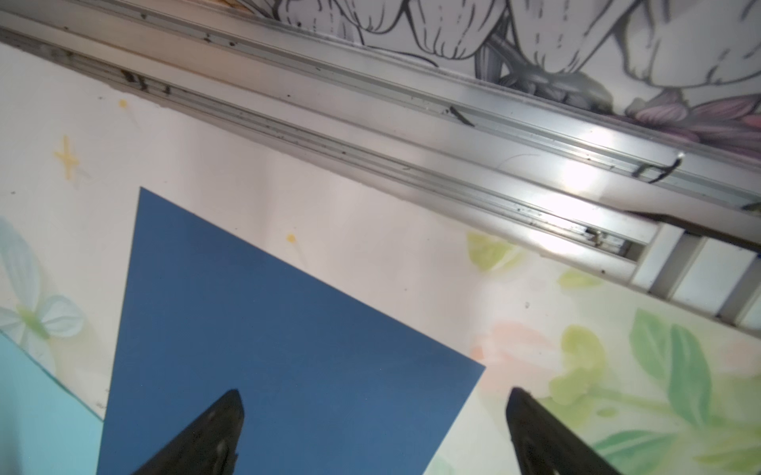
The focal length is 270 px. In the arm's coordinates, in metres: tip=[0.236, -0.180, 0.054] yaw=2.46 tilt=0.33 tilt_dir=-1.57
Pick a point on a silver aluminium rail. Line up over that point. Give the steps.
Silver aluminium rail: pixel (577, 181)
Spot straight below the gripper: (395, 326)
Gap right in the image ≈ 0.092 m
Gap up in the image ≈ 0.074 m
Image right, in the arm's axes = (cos(yaw), sin(yaw)) = (cos(2.46), sin(2.46)) = (-0.777, 0.630)
Image up, in the arm's axes = (-sin(yaw), cos(yaw)) = (-0.630, -0.777)
Move = gap right · image right + gap up · image up = 0.092 · (-0.777, 0.630) + 0.074 · (-0.630, -0.777) = (-0.118, 0.000) m
Goal = tip + move = (0.236, -0.180) + (-0.118, 0.000) = (0.118, -0.180) m
Distance to move = √((-0.118)² + 0.000²) = 0.118 m
Lined up before the move (within 0.02 m)? 0.118 ≥ 0.02, so no
